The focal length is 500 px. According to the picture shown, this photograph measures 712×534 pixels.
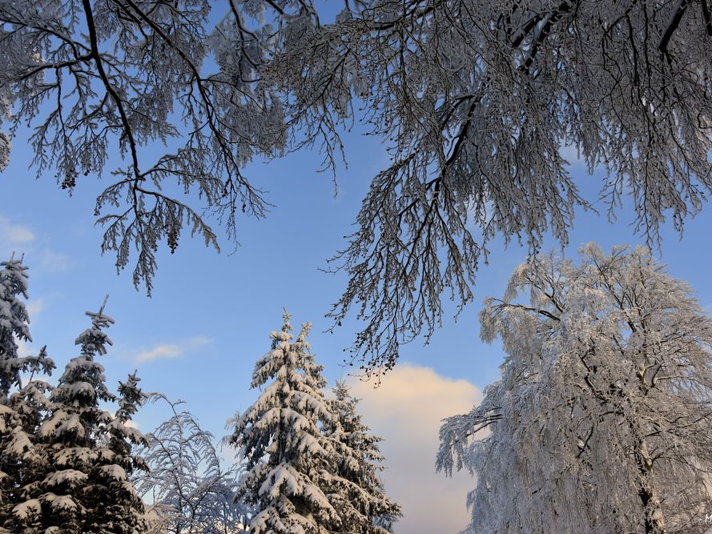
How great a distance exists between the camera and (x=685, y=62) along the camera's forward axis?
295 cm

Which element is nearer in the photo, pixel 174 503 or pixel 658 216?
pixel 658 216

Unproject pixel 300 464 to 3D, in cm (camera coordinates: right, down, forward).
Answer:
(-154, 555, 1410)

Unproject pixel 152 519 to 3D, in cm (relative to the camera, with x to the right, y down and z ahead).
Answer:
(-492, 613, 1226)

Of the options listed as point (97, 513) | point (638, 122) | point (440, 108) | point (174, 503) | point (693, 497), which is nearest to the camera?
point (638, 122)

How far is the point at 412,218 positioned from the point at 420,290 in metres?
0.54

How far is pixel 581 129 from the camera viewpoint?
3.51 meters

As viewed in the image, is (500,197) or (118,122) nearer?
(500,197)

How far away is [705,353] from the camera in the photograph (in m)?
10.5

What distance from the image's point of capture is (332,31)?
2558 millimetres

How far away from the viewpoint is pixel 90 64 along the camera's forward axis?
13.4ft

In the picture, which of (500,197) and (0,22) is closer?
(500,197)

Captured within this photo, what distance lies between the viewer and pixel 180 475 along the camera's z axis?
54.4 feet

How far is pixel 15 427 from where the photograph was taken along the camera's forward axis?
11.7 m

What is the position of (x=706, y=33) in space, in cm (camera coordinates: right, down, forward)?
(200, -134, 281)

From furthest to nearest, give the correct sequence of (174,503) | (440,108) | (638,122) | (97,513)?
(174,503), (97,513), (440,108), (638,122)

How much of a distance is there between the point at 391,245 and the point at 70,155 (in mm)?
3112

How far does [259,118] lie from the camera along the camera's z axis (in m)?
4.48

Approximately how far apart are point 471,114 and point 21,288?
14.1 meters

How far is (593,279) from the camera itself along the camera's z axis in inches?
459

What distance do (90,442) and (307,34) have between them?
12502 millimetres

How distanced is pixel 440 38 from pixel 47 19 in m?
2.90

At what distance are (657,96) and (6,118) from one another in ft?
18.3
